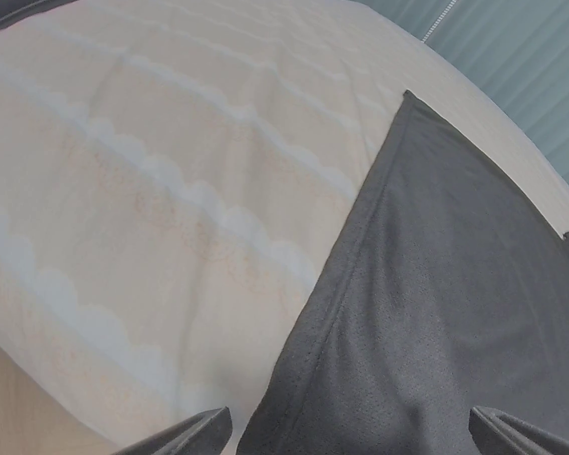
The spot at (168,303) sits 0.102 meters from the camera.
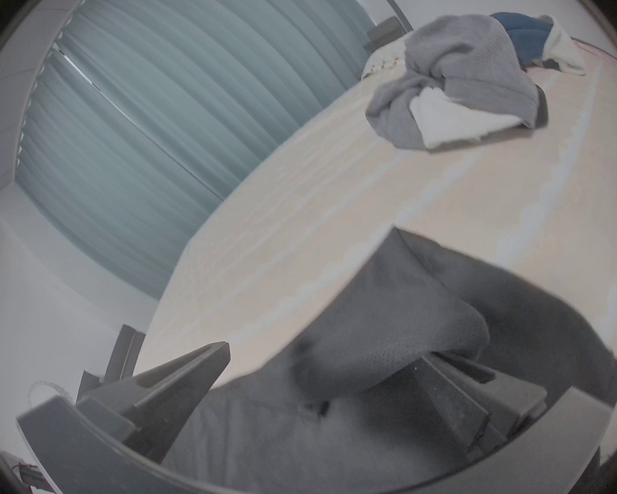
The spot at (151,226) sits 1.374 meters from the camera.
